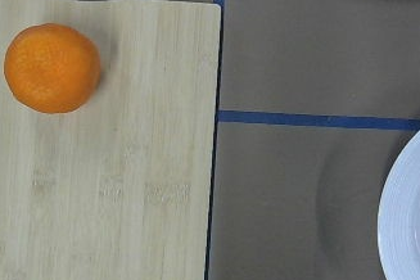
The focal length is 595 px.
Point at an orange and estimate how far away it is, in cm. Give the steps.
Location: (53, 67)
Endpoints: (4, 68), (101, 68)
Size in the image = 101 − 4 = 97 px
True size ≈ 7.3 cm
Depth = focal length × true size ÷ size in the image = 595 × 7.3 ÷ 97 = 44.8 cm
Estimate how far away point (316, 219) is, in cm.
52.5
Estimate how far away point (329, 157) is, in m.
0.524
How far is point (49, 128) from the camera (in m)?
0.512
